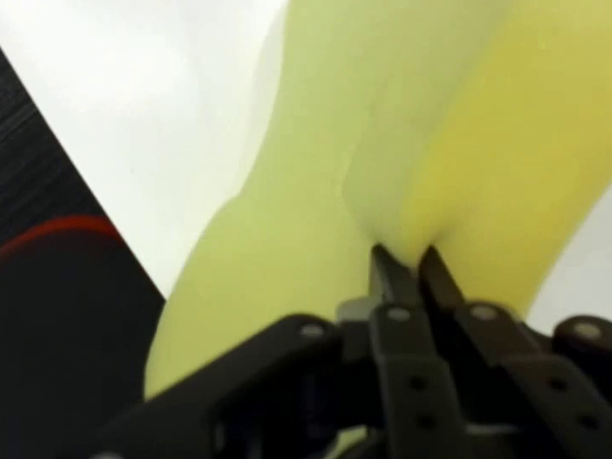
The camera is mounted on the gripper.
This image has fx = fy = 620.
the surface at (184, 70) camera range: 282mm
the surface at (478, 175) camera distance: 158mm
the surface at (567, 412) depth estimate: 92mm
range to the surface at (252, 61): 286mm
